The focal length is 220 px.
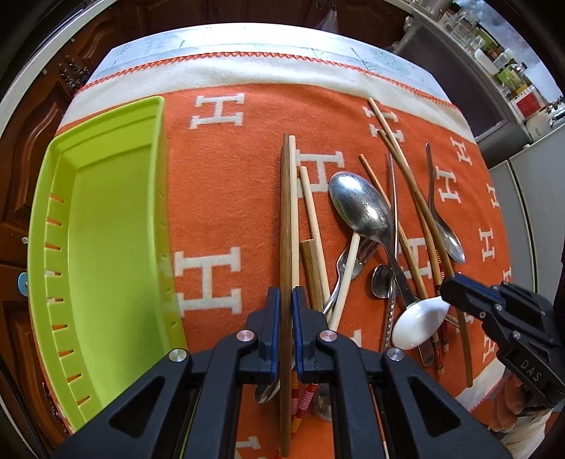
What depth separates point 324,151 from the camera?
176 mm

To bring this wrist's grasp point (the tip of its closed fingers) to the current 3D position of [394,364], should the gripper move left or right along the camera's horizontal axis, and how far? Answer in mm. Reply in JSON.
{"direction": "right", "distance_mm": 40}

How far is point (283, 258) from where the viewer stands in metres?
0.138

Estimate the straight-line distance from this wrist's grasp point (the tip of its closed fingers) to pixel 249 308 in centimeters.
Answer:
2.6

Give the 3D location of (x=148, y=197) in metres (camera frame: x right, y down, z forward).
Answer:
(-0.069, -0.022, 0.097)

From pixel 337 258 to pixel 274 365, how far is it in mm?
104

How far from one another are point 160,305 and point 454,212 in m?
0.294

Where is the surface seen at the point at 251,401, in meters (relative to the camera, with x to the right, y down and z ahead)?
(-0.022, 0.118, 0.126)

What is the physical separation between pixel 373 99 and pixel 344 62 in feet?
0.300

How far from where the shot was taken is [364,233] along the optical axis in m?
0.152

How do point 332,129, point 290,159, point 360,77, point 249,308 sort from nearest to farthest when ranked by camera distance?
1. point 249,308
2. point 290,159
3. point 332,129
4. point 360,77

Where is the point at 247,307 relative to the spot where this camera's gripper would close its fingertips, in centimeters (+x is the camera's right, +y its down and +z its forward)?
(-2.3, 1.1, 1.0)

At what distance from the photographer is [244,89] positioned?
0.578 feet

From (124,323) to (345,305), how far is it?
16.6 centimetres

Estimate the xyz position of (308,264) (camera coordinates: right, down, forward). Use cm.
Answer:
(1.9, 1.8, 15.0)

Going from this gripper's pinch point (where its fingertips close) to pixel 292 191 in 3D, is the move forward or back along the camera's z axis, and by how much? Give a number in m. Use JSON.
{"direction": "forward", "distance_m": 0.020}

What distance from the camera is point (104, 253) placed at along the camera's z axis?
4.92 inches

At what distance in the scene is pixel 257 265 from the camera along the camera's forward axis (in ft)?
0.483

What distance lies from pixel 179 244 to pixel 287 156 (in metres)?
0.105

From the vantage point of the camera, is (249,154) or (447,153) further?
(447,153)

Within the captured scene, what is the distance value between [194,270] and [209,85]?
18.0 centimetres

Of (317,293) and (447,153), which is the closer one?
(317,293)

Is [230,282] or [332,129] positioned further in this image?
[332,129]

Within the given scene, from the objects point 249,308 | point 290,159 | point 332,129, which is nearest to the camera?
point 249,308

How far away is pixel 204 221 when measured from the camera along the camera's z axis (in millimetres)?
146

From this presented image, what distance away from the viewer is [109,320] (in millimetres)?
116

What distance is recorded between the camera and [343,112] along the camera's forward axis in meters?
0.191
